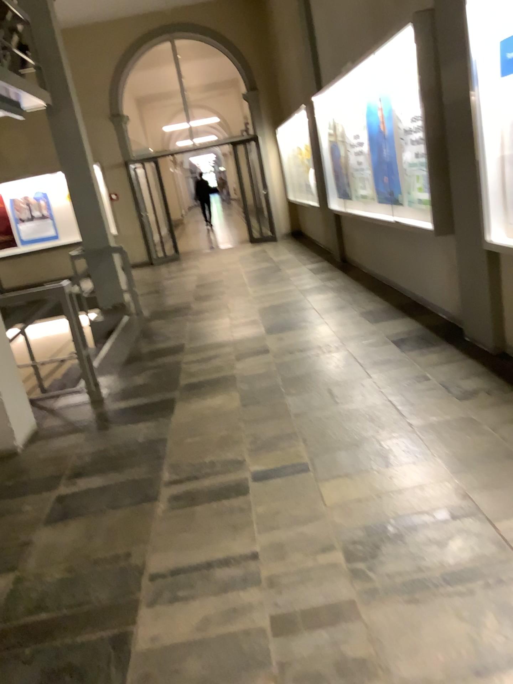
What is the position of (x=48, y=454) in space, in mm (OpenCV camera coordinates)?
(-1312, 716, 3574)

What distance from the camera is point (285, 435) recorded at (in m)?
3.22

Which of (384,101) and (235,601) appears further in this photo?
(384,101)

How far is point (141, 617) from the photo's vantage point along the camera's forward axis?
2.02 metres

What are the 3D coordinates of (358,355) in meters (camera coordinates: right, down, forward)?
(0.75, 0.12, 4.27)

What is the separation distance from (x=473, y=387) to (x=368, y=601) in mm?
1829

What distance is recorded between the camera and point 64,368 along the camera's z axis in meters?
4.86

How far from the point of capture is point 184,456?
125 inches

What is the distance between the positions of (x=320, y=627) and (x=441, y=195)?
3.08 m

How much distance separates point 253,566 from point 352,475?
72 centimetres

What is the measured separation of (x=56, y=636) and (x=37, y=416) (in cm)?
240

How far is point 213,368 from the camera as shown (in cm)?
460

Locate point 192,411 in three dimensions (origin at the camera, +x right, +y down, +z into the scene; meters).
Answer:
(-0.44, 0.48, 3.83)

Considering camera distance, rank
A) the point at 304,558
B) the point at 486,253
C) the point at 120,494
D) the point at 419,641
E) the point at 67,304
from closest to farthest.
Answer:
the point at 419,641 → the point at 304,558 → the point at 120,494 → the point at 486,253 → the point at 67,304

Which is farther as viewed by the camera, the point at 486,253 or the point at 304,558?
the point at 486,253

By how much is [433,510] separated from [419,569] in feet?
1.18

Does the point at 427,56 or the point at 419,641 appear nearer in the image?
the point at 419,641

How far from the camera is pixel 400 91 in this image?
4.48 metres

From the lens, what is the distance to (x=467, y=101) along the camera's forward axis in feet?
10.9

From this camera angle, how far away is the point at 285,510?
8.20ft

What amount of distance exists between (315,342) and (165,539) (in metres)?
2.60

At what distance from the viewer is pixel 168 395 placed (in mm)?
4227

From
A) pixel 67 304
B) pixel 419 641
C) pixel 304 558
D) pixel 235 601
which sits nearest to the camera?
pixel 419 641
